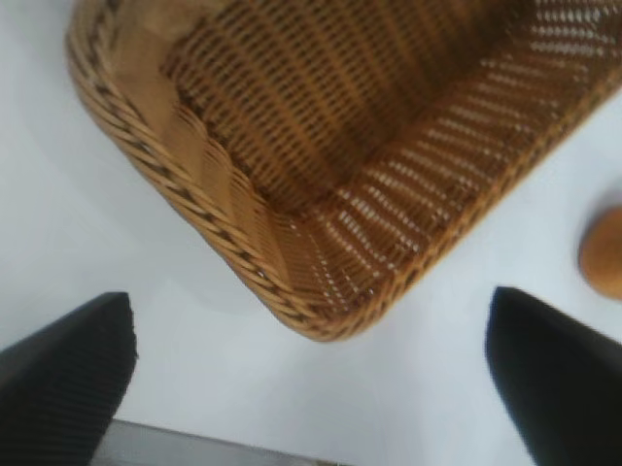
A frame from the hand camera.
Input: camera to the spot at column 459, row 131 distance pls
Output: Maybe 0.310 m.
Input: Roughly how far is the spot at column 466, row 149 from the spot at column 223, row 367 in the actual scene?
Output: Straight line: 0.210 m.
Input: Next, the distance between the spot at column 339, row 305 and the spot at column 507, row 106.
Output: 0.160 m
Input: I want the one farther from the camera, the spot at column 466, row 149 or the spot at column 339, row 305.
Output: The spot at column 466, row 149 is deeper.
Input: Find the distance between the spot at column 236, row 148 and the camera.
Output: Roughly 0.288 m from the viewpoint.
Input: Depth check: which is nearer the camera, the spot at column 223, row 367 or the spot at column 46, row 254?
Output: The spot at column 46, row 254, I think.
Input: How far from the camera would you say the spot at column 507, row 106 is?
Output: Roughly 0.304 m from the viewpoint.
